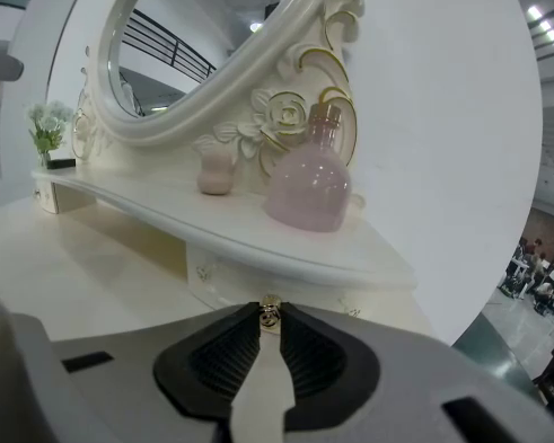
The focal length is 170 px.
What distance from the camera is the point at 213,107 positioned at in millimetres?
190

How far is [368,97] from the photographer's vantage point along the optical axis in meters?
0.17

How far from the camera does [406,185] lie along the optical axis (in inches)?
7.91

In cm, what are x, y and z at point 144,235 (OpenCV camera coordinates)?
(-21.3, 2.2, 23.2)

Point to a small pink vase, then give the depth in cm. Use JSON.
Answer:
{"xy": [216, 171], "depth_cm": 18.1}

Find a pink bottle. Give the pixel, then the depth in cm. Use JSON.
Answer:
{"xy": [309, 185], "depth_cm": 13.9}

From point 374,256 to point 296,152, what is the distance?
0.11m

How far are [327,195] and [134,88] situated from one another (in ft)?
1.48

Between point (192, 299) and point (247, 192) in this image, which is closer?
point (192, 299)

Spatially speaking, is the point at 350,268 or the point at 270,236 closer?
the point at 350,268

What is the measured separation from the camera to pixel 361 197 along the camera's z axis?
0.21 m

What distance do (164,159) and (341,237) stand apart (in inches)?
11.18

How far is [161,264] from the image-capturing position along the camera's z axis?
0.19 meters

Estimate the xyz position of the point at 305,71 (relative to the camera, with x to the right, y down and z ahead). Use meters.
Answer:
(0.036, -0.183, 0.167)

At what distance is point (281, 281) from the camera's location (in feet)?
0.41

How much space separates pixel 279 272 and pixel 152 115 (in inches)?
11.72

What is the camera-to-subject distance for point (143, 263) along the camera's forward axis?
0.18m

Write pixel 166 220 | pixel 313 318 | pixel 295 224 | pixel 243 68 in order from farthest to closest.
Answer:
pixel 243 68 > pixel 295 224 > pixel 166 220 > pixel 313 318

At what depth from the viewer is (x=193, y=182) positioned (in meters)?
0.24

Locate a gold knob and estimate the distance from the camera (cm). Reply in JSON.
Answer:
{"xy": [269, 316], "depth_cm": 10.3}
